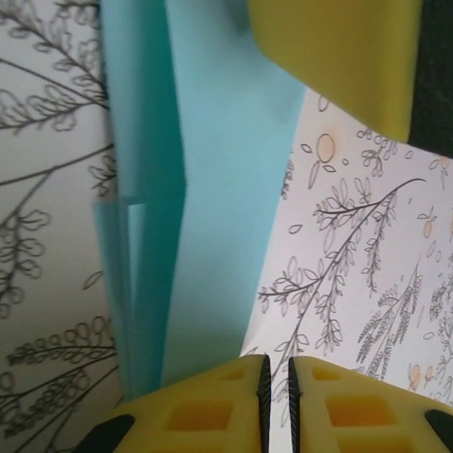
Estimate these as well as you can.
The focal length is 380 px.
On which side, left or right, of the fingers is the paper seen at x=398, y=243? right
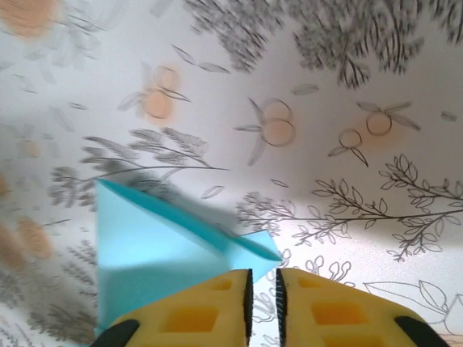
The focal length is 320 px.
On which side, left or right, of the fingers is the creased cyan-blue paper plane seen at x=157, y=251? left
